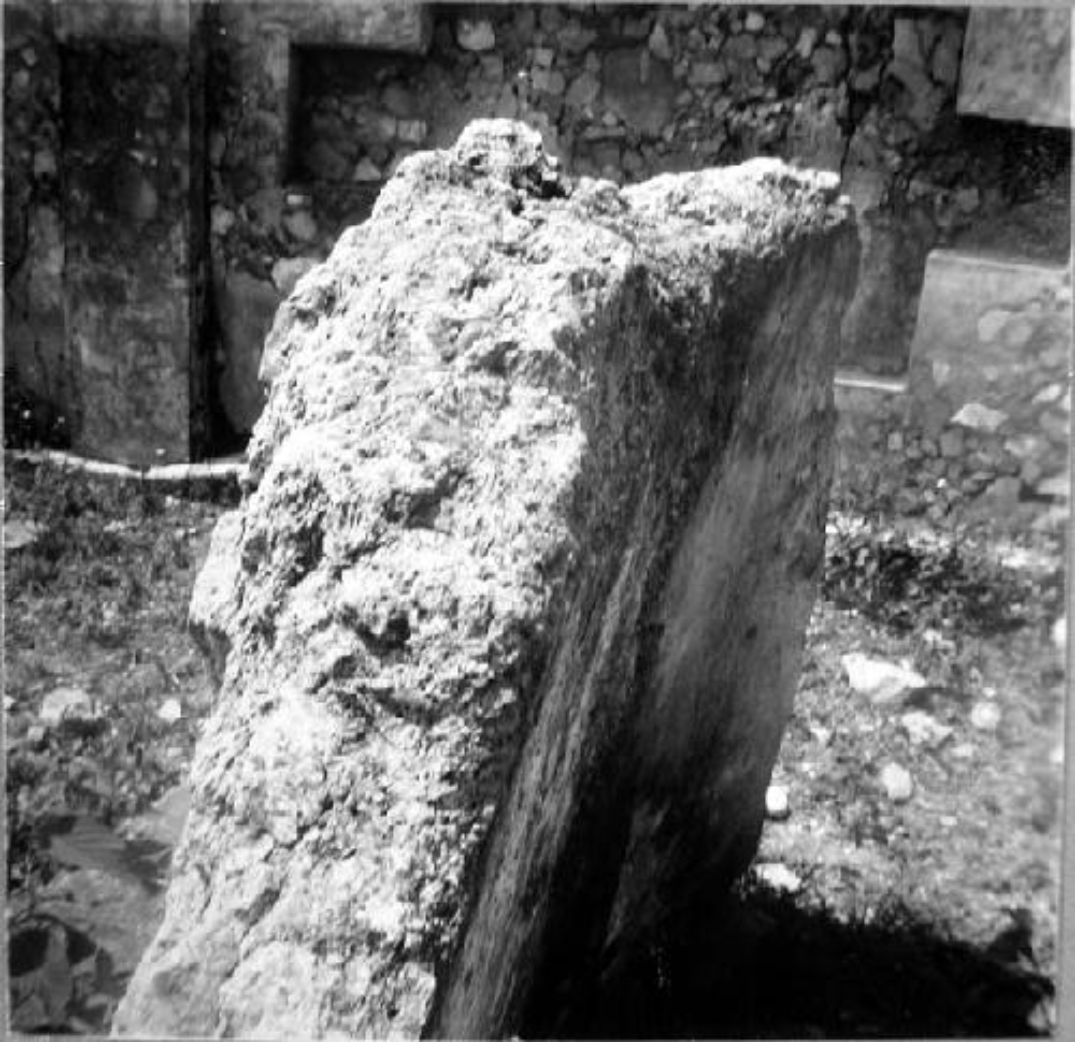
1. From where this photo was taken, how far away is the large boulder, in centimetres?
Its depth is about 205 centimetres.
